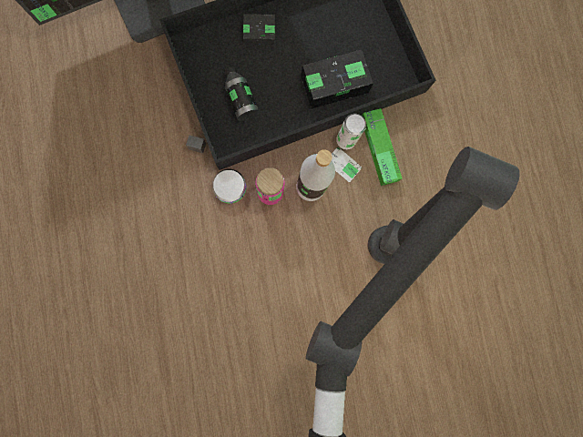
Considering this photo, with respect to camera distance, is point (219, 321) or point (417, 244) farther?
point (219, 321)

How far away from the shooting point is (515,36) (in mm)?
1212

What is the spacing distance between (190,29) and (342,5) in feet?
1.388

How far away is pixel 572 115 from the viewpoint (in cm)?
119.1

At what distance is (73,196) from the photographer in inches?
43.54

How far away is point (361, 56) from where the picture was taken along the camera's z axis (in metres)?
1.115

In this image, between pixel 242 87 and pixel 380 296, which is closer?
pixel 380 296

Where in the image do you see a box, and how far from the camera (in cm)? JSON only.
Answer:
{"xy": [381, 147], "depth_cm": 111.8}

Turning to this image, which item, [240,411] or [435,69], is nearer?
[240,411]

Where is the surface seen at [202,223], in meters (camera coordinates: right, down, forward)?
(-0.229, 0.013, 1.112)

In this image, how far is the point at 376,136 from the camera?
1.121m

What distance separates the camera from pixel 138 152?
112.7 cm

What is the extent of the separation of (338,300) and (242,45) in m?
0.727

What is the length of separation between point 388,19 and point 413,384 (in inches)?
38.46

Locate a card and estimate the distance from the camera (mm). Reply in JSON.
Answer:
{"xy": [344, 165], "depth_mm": 1145}

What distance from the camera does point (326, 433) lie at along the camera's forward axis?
760 mm

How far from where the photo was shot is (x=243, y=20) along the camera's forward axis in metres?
1.151

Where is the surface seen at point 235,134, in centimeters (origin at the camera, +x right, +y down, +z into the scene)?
(-14.8, -22.2, 114.1)

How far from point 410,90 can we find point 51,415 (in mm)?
1194
